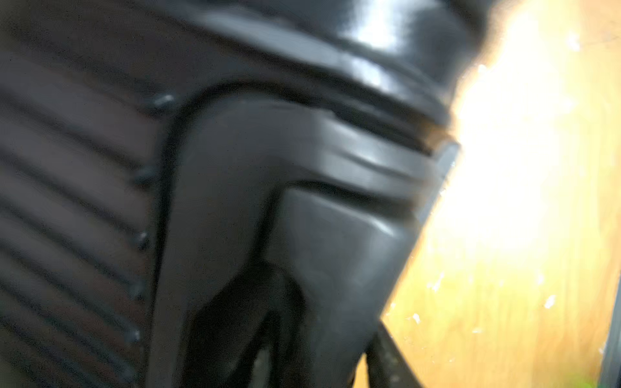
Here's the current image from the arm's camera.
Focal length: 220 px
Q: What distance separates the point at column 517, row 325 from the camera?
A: 0.245 m
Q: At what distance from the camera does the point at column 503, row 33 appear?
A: 0.195 m
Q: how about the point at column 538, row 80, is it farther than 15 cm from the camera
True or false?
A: True
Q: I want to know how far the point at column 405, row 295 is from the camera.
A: 0.270 m
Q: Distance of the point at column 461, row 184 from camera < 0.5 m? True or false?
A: True
